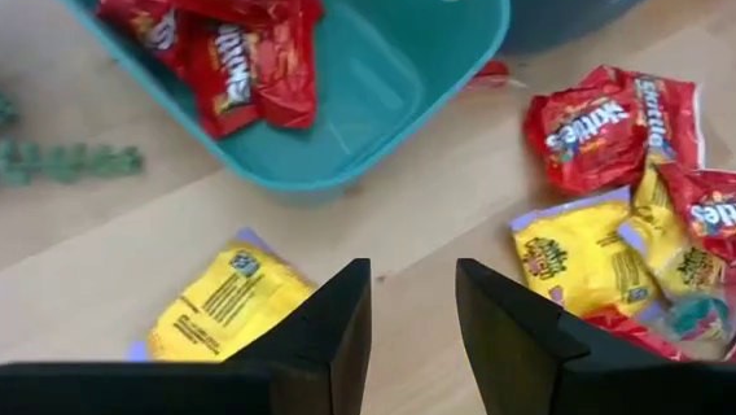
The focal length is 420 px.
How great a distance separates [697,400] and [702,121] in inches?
13.02

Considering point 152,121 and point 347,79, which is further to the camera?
point 347,79

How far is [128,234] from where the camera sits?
0.682 feet

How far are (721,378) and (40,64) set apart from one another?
0.948 feet

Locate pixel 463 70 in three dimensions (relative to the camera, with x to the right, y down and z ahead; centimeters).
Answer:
(4.4, -6.4, 19.4)

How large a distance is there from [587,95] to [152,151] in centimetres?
25.2

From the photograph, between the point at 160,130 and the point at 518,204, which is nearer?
the point at 160,130

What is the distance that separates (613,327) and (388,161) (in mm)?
154

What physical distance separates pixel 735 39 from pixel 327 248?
1.129 feet

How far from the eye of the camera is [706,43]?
0.995ft

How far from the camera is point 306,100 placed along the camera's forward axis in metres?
0.221

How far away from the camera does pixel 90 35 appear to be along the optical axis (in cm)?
22.9

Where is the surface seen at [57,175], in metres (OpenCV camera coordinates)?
(-0.154, -0.016, 0.208)

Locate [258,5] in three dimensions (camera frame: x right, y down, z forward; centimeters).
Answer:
(-5.5, -10.1, 20.9)

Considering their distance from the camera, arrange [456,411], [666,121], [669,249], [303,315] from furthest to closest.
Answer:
[666,121] > [669,249] > [456,411] > [303,315]

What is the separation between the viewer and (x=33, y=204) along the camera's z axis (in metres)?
0.203

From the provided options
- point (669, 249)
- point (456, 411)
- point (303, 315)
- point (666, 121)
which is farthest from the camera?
point (666, 121)

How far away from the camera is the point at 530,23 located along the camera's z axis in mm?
232

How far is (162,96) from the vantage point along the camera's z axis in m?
0.144

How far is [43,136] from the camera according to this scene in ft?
0.698

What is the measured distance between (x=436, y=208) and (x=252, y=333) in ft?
0.386

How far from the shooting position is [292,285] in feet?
0.691
